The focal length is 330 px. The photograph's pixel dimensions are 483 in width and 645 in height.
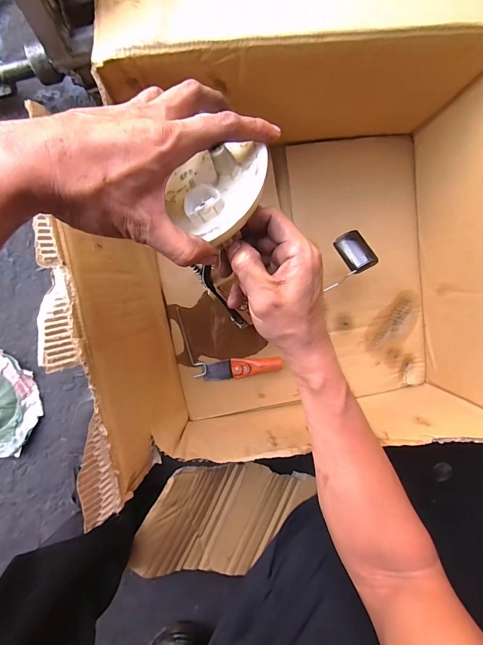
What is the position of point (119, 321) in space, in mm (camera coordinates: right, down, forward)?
(-141, -1, 376)

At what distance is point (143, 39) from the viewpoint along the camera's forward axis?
0.28 m

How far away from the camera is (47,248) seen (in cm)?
30.0

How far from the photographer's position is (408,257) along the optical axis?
0.52 meters

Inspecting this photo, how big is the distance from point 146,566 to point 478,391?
54.5 centimetres

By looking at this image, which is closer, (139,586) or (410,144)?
(410,144)

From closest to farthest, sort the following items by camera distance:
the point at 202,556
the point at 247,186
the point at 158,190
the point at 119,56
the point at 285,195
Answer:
the point at 158,190 → the point at 247,186 → the point at 119,56 → the point at 285,195 → the point at 202,556

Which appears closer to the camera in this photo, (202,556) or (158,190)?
(158,190)

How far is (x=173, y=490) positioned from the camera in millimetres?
440

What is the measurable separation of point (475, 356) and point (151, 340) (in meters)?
0.45

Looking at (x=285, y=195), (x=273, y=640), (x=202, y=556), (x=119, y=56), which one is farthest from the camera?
(x=202, y=556)

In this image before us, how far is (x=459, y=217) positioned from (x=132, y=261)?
43.8 cm

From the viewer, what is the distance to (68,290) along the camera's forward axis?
314 mm

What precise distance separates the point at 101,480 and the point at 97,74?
37.4 centimetres

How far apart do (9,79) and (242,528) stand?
75.1 cm

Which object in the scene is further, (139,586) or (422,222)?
(139,586)

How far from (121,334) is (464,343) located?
1.535 ft

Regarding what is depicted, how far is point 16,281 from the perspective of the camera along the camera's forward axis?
49.9 cm

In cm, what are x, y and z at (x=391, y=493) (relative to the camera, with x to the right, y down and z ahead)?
(14.3, 16.2, 30.9)

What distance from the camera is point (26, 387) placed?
516 millimetres

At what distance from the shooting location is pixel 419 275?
52.8 cm

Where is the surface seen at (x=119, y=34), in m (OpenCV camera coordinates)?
(-0.110, -0.259, 0.294)

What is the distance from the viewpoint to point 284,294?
0.26m
